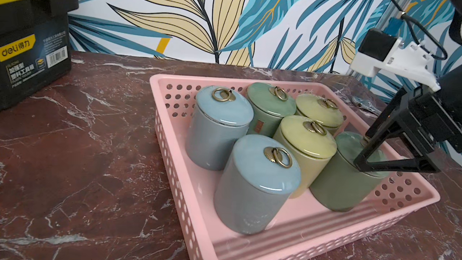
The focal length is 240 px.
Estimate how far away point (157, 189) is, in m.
0.31
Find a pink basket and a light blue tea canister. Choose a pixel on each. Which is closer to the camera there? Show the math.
Pink basket: at (235, 255), depth ≈ 27.5 cm
Light blue tea canister: at (259, 179), depth ≈ 24.4 cm
Comparison: 24.4 < 27.5
Closer to the camera: light blue tea canister
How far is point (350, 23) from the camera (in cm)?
74.0
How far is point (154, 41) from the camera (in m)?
0.55
